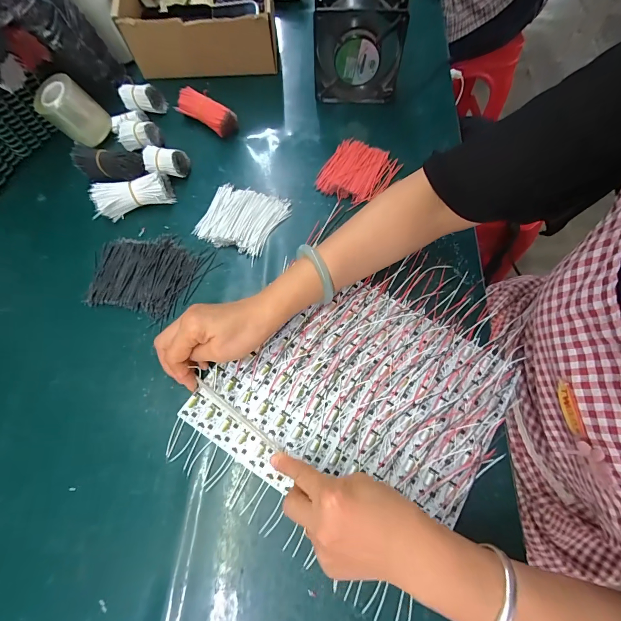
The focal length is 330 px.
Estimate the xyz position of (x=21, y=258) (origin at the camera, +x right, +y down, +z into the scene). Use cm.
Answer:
(-36.6, -6.4, 42.4)

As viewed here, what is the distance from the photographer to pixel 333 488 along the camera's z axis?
0.248m

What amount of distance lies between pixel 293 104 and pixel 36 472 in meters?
0.587

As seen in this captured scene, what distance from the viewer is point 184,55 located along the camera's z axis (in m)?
0.496

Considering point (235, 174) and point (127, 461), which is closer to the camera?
point (127, 461)

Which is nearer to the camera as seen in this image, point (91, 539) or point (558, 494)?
point (91, 539)

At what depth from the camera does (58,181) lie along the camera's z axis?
1.521 ft

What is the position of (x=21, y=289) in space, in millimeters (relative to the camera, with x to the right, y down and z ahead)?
(-351, -25, 405)

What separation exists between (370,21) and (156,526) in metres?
0.619

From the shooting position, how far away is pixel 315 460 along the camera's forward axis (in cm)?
32.7

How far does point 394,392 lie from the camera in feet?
1.150

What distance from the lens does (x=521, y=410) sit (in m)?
0.375

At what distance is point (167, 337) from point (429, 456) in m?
0.293

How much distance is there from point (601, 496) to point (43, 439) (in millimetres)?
505

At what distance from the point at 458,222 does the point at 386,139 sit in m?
0.260

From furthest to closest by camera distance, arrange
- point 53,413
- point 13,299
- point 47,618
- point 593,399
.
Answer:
point 13,299
point 53,413
point 47,618
point 593,399

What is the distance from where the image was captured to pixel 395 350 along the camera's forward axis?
1.189 ft

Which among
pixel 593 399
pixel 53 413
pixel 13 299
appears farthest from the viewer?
pixel 13 299

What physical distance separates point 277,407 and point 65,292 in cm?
29.3

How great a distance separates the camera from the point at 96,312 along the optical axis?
15.40 inches

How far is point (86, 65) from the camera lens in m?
0.468

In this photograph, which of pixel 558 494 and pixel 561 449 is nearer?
pixel 561 449

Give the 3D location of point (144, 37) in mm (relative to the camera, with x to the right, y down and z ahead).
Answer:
(-228, -375, 469)
